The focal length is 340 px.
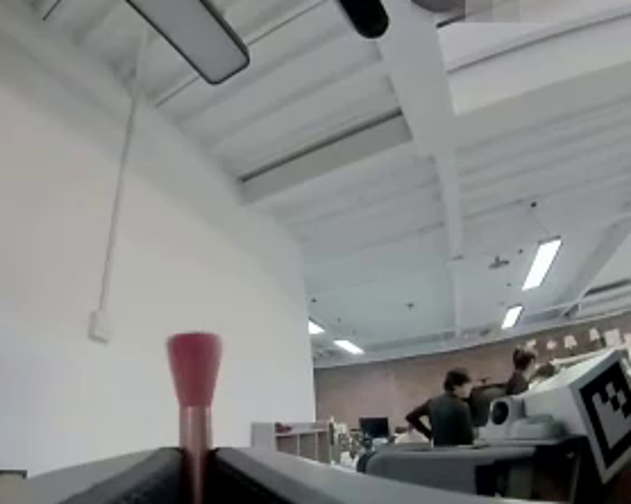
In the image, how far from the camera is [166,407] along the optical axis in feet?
3.91

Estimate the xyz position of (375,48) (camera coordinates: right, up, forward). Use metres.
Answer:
(0.358, 1.044, 1.739)

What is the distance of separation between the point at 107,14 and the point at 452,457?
186.3 cm

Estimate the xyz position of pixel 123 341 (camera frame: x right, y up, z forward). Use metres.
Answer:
(-0.685, -0.330, 1.082)

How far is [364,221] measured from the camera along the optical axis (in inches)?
127.90

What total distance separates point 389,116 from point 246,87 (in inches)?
35.93

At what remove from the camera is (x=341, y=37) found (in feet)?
5.42

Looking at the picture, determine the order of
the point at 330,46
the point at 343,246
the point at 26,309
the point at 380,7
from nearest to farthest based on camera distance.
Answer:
the point at 380,7 < the point at 26,309 < the point at 330,46 < the point at 343,246

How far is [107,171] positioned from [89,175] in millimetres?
111

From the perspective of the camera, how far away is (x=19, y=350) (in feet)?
2.27

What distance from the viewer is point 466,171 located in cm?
275.4

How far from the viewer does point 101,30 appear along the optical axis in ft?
4.14

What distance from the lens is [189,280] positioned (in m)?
1.57

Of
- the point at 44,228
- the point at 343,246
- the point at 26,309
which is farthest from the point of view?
the point at 343,246

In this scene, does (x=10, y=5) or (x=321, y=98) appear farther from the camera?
(x=321, y=98)

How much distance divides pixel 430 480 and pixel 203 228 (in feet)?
5.89

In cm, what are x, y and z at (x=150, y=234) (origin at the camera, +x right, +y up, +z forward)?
(-71.7, 8.7, 139.5)

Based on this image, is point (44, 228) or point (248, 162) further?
point (248, 162)

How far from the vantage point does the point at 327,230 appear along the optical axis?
3312mm

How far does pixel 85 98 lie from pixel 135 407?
53.05 inches

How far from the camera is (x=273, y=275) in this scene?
101.09 inches

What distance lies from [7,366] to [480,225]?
12.723 feet

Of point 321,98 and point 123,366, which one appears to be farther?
point 321,98
